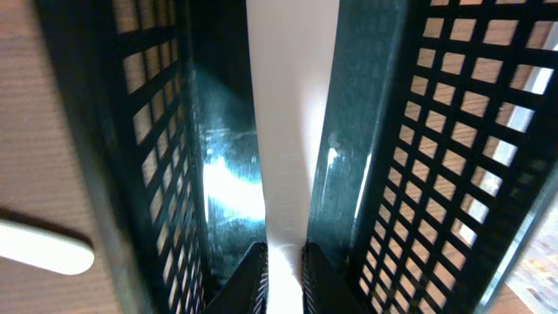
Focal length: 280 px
Q1. Could you work out the distance between the spot at pixel 201,188 and the spot at pixel 53,272?
[a] 6.1 centimeters
[b] 10.4 centimeters
A1. [b]

Q2. Is the spot at pixel 29,215 nearer than 30 centimeters to the camera or not?
[a] No
[b] Yes
A2. [b]

Q3. What's the distance to the spot at pixel 53,272 from the camera position?
[a] 38.3 centimeters
[b] 16.3 centimeters
[c] 25.0 centimeters
A3. [b]

Q4. what is distance between the spot at pixel 313,236 and the spot at pixel 366,82
[a] 2.6 centimeters
[b] 5.1 centimeters
[c] 19.6 centimeters
[d] 10.1 centimeters
A4. [d]

Q5. From this vantage point, how far off is the spot at pixel 209,161?
[a] 7.1 centimeters
[b] 14.5 centimeters
A5. [b]

